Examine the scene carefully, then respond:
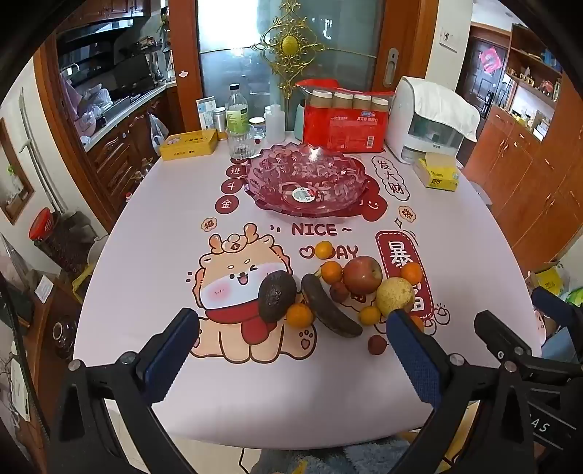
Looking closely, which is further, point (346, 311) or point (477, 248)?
point (477, 248)

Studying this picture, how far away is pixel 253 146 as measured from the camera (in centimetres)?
63.6

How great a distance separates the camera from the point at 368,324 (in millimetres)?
327

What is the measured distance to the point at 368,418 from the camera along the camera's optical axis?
0.246 m

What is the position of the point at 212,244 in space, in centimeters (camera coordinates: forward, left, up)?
(42.3, 15.2, 0.7)

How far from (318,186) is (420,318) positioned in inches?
14.96

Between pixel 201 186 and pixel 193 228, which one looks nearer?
pixel 193 228

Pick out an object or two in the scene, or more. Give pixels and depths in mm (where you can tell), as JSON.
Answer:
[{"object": "red apple", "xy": [362, 274], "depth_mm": 341}, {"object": "yellow pear", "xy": [395, 296], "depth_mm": 300}, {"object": "yellow tissue box", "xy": [439, 171], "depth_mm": 549}, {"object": "red lychee", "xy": [376, 345], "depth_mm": 296}, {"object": "blackened banana", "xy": [328, 308], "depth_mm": 311}, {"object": "empty pink glass bowl", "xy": [306, 180]}]

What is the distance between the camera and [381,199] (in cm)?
52.4

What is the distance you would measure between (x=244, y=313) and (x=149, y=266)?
222 mm

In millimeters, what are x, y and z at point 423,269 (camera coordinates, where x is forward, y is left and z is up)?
(405, -276, -45)

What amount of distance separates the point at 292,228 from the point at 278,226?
29 millimetres

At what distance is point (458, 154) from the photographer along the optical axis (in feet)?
7.291

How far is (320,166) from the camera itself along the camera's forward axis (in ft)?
1.784

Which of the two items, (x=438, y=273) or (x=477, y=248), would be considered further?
(x=477, y=248)

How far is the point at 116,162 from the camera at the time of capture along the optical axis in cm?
110.7

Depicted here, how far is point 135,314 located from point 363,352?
398mm

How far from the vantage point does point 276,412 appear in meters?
0.254
